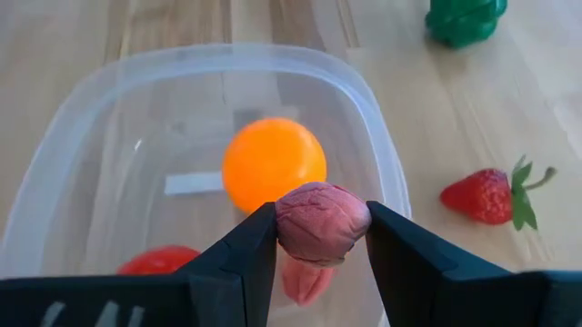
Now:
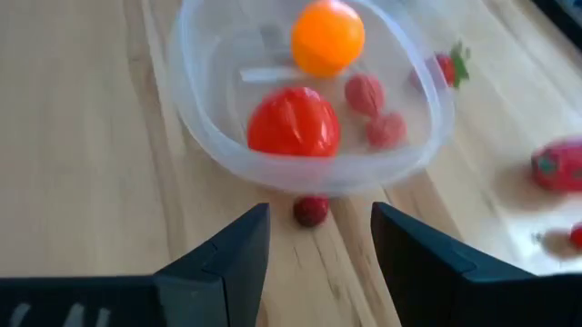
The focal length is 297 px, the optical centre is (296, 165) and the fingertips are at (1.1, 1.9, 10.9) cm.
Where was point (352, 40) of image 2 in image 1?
[298, 180]
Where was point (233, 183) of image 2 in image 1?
out of view
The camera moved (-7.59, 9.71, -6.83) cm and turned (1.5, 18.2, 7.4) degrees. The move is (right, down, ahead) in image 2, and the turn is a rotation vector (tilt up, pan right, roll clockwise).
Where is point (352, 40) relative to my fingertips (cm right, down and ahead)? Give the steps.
In image 1: (298, 180)
Lens distortion: small
Corrected for the turn = (298, 180) rotated by (-1.5, -18.2, -7.4) degrees = (203, 195)
Shift in y = 195 − 40 = 155 px
Pixels from centre = 195 − 165 = 30 px
Depth = (focal length × move down − pixels from centre × move ahead) / shift = (297 × 9.71 − 30 × (-6.83)) / 155 = (2883.87 − (-204.9)) / 155 = 3088.77 / 155 = 19.9 cm
Right of the camera = (x − centre x) × depth / focal length = (352 − 296) × 19.9 / 297 = 3.8 cm
Down from the camera = (y − centre y) × depth / focal length = (40 − 165) × 19.9 / 297 = -8.4 cm
From the fingertips = (right, down, depth) − fingertips = (3.8, -8.4, 19.9) − (1.1, 1.9, 10.9) = (2.7, -10.3, 9.0) cm
If I closed now, would that point be between the fingertips? no
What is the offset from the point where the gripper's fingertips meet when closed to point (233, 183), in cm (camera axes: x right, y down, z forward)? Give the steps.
In image 1: out of view, so can't triangulate
Depth ≈ 18.8 cm
Right of the camera = (x − centre x) × depth / focal length = (233 − 296) × 18.8 / 297 = -4.0 cm
Down from the camera = (y − centre y) × depth / focal length = (183 − 165) × 18.8 / 297 = 1.1 cm
From the fingertips = (right, down, depth) − fingertips = (-4.0, 1.1, 18.8) − (1.1, 1.9, 10.9) = (-5.1, -0.8, 7.9) cm
If I closed now, would that point be between the fingertips? no
